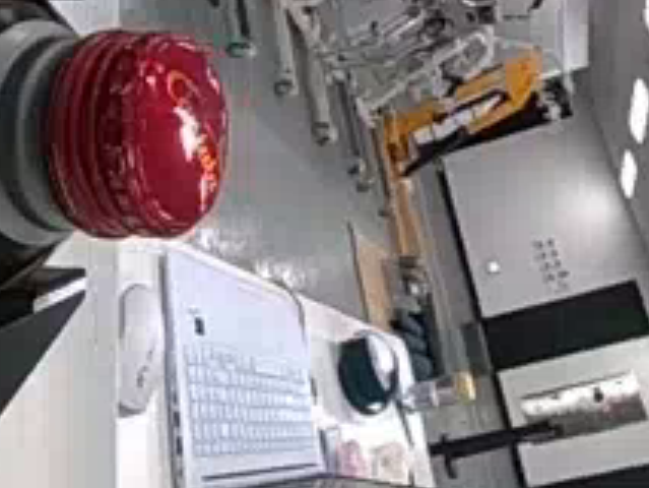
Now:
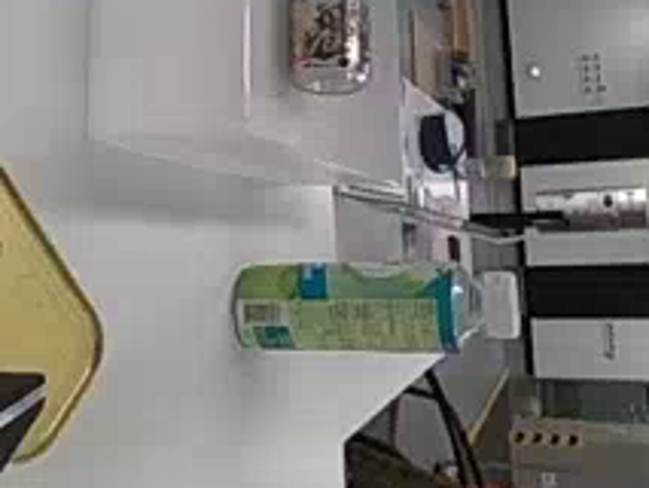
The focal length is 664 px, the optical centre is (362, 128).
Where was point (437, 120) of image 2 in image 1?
[358, 345]
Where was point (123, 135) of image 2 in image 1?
out of view
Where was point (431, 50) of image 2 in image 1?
[376, 259]
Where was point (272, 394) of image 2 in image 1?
out of view
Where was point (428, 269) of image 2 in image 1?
out of view
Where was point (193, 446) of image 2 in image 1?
out of view
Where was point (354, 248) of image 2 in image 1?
out of view
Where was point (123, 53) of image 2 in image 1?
out of view
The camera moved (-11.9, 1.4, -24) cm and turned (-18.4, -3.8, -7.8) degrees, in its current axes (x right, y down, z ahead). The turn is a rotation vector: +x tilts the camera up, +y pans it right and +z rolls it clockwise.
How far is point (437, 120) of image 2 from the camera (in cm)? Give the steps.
In image 1: (358, 345)
Lens distortion: small
Without the rotation = (358, 345) rotated by (18.4, 3.8, 7.8) degrees = (388, 126)
Parallax in x = 388 - 437 = -49 px
Pixels from centre = 388 - 362 = 26 px
Depth = (focal length × move right - pixels from centre × move ahead) / parallax = (664 × (-11.9) - 26 × (-24)) / (-49) = (-7901.6 - (-624)) / (-49) = -7277.6 / (-49) = 148.5 cm
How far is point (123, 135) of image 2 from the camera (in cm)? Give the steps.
In image 1: out of view, so can't triangulate
Depth by eye ≈ 32.3 cm
